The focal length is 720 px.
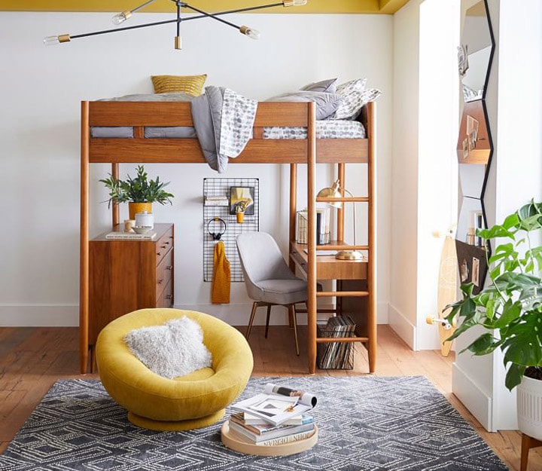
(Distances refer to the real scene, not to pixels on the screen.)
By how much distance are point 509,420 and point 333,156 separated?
74.7 inches

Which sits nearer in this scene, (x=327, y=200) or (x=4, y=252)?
(x=327, y=200)

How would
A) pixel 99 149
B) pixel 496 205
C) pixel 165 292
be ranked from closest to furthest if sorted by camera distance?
pixel 496 205
pixel 99 149
pixel 165 292

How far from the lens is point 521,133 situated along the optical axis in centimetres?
353

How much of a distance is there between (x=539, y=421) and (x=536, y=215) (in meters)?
0.88

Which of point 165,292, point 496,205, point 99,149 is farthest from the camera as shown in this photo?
point 165,292

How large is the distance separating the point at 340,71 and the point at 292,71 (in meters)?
0.40

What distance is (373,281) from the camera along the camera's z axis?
4594mm

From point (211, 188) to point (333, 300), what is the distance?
138cm

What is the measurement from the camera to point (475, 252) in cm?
379

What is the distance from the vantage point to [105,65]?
5.84 m

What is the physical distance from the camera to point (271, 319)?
6.08m

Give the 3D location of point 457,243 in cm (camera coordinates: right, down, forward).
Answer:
(105, 5, 407)

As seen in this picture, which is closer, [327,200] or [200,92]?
[327,200]

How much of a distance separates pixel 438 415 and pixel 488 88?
5.57ft

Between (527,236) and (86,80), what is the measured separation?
3819 millimetres

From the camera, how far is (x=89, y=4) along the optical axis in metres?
5.72

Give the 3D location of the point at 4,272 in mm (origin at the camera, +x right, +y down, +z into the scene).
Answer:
(-2191, 303, 5945)

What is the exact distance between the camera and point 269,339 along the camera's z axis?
18.3 feet

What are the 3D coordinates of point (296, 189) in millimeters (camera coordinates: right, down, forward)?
(207, -377, 5949)

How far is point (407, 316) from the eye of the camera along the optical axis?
5.57 meters

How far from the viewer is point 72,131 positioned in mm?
5848
